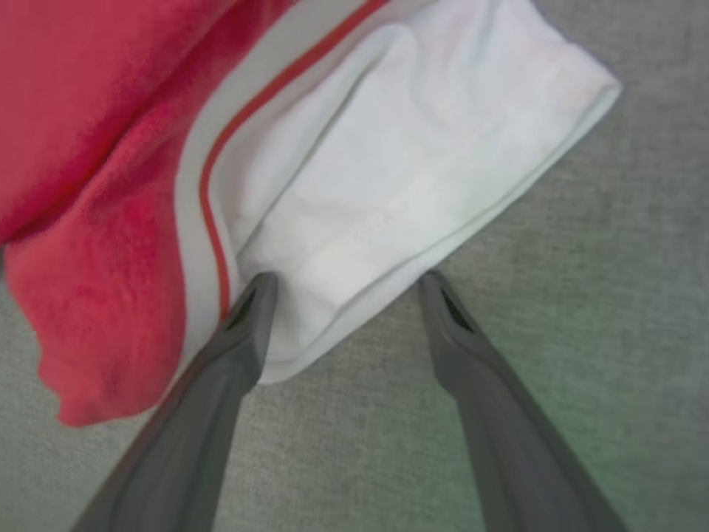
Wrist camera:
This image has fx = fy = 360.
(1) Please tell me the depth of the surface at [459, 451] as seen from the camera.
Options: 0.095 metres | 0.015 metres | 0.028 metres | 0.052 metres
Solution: 0.095 metres
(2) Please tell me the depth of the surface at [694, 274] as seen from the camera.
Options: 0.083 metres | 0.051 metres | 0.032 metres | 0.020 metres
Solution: 0.083 metres
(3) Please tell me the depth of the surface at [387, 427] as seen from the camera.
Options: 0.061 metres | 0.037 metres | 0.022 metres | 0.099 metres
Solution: 0.099 metres
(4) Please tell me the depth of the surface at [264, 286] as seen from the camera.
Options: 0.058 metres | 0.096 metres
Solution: 0.096 metres
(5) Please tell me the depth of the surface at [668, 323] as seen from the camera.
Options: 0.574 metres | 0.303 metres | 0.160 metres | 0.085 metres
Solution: 0.085 metres
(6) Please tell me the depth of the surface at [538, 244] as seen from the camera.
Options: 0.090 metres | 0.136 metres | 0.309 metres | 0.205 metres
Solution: 0.090 metres
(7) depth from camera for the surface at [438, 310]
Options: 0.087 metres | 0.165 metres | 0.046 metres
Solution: 0.087 metres
